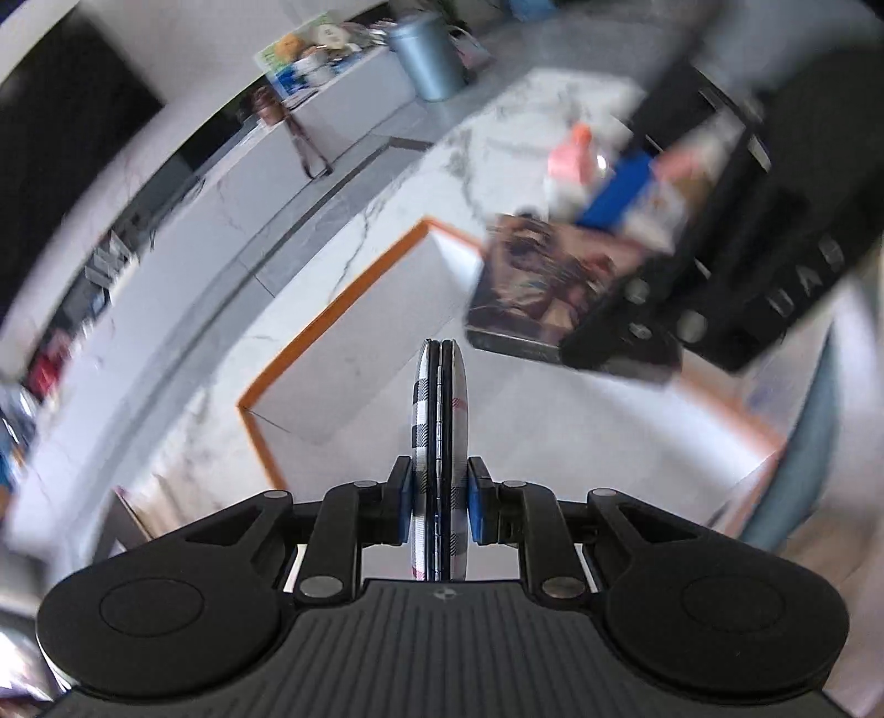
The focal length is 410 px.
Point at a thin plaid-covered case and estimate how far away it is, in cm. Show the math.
Position in the image: (440, 420)
Edges: (411, 460), (467, 460)
Size in pixels = 467 - 411 = 56 px
Actual size ≈ 1.8 cm
Depth = focal length · actual size / size in pixels = 410 · 1.8 / 56 = 13.2 cm
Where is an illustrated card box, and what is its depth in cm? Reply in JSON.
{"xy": [547, 282], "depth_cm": 19.0}
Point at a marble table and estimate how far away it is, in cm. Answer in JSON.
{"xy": [498, 138], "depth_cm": 52.6}
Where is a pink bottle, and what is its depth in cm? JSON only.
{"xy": [575, 160], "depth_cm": 40.0}
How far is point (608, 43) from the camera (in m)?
1.386
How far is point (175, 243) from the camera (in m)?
1.283
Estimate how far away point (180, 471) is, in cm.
45.0
